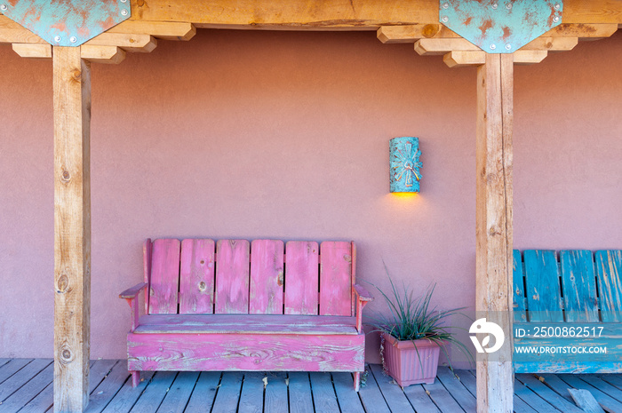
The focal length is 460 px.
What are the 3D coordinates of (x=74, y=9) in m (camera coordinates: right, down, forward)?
(-1.41, -1.18, 2.72)

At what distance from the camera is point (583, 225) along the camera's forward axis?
3689 mm

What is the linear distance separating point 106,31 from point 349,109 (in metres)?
1.83

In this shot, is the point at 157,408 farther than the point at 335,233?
No

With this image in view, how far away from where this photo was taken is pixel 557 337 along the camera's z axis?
10.3ft

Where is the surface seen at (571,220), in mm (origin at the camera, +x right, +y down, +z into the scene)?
(2113, 115, 3691)

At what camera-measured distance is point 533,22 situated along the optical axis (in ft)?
9.14

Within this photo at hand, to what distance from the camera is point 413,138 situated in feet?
11.6

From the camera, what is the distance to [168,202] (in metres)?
3.66

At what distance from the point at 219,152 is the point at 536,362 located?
2782 mm

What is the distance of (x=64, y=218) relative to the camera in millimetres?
2770

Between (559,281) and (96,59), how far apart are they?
3626mm

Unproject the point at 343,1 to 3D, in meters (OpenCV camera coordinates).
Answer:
(0.20, -1.27, 2.82)

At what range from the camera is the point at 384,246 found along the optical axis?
12.1 ft

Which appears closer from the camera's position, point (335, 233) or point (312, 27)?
point (312, 27)

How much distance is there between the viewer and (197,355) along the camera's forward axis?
3.06 m

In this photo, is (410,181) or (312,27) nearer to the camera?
(312,27)

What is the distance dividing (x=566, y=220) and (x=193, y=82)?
322 cm

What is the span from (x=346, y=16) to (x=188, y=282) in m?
2.20

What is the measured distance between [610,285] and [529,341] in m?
0.92

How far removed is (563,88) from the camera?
3693 mm
